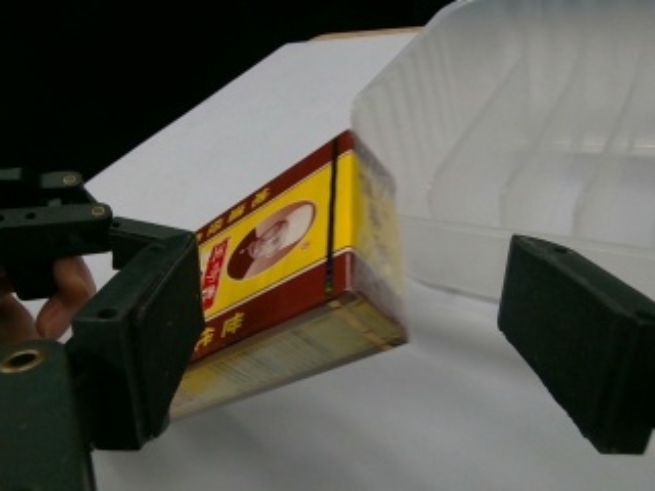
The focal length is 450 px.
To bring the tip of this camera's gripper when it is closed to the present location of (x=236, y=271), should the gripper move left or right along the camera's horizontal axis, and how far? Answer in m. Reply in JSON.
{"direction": "left", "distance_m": 0.033}

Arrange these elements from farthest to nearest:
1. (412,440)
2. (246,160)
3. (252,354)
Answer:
(246,160) > (412,440) > (252,354)

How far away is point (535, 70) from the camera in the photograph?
0.248 m

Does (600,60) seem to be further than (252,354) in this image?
Yes

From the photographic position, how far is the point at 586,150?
9.92 inches

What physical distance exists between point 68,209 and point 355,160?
0.111 meters

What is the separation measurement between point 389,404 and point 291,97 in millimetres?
366

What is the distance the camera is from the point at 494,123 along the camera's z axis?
8.66 inches

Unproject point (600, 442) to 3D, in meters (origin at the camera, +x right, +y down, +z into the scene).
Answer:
(0.044, 0.032, 0.074)

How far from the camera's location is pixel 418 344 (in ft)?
0.655

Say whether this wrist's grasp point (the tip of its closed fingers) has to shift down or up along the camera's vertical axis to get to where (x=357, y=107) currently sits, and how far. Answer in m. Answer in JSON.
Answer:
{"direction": "up", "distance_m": 0.067}

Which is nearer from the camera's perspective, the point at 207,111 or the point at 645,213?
the point at 645,213

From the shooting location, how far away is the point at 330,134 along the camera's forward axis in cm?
37.4

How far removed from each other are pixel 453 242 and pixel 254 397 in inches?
4.44

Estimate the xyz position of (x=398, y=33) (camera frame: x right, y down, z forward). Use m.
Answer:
(0.081, -0.244, 0.512)

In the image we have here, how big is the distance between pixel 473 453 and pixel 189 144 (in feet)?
1.305

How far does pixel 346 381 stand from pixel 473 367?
54 millimetres

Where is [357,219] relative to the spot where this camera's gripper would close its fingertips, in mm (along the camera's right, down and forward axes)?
(3, -13, 1)

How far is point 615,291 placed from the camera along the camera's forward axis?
0.075m

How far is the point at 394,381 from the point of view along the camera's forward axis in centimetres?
19.1

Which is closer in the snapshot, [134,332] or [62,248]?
[134,332]

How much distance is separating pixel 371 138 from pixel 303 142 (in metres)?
0.183

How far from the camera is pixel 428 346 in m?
0.198

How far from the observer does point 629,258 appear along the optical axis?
0.473ft

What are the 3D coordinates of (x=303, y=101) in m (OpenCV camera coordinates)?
(-0.024, -0.145, 0.447)

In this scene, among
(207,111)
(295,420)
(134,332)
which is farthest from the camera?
(207,111)

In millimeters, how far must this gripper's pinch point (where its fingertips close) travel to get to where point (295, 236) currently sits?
20
